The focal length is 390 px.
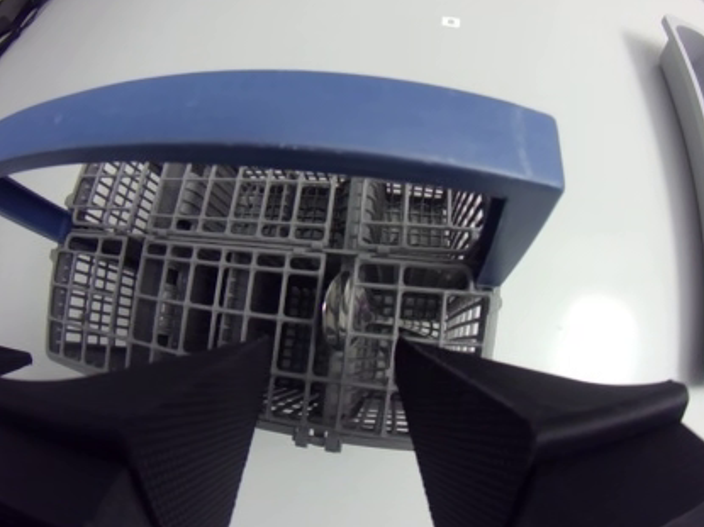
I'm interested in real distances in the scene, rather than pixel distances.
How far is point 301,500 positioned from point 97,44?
588mm

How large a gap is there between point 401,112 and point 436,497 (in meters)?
0.10

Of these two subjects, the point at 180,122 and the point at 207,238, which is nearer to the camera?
the point at 180,122

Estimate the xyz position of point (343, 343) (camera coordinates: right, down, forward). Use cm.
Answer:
(-0.3, 3.0, 14.2)

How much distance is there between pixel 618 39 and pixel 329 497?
513 mm

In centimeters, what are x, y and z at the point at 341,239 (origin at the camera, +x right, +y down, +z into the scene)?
(-0.4, -1.0, 15.6)

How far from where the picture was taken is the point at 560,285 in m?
0.25

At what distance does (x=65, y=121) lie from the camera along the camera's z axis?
6.2 cm

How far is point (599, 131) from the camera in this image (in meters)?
0.27

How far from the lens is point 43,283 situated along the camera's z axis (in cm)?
30.7

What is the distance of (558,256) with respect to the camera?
25.6 cm

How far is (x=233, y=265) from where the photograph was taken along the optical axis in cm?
15.5

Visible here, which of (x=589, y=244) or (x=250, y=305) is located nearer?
(x=250, y=305)

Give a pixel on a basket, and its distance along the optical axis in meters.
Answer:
(202, 249), 0.160 meters

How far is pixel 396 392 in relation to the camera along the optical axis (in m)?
0.14

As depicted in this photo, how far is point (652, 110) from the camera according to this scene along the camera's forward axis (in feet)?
0.89

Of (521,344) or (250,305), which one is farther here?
(521,344)

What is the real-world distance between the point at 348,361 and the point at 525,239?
8.1cm
